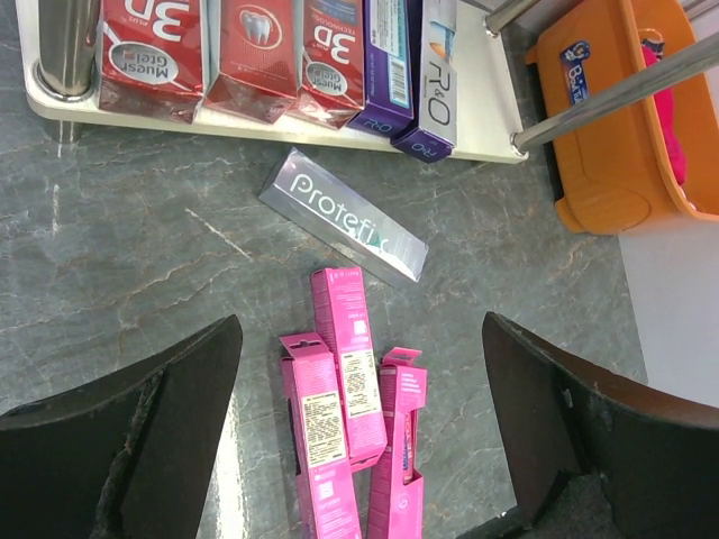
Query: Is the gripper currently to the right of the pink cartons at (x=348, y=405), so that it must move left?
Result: yes
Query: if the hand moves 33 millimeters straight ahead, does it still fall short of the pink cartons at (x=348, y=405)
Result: yes
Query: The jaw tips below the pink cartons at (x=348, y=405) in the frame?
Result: no
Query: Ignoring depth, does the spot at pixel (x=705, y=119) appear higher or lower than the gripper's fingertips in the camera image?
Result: higher
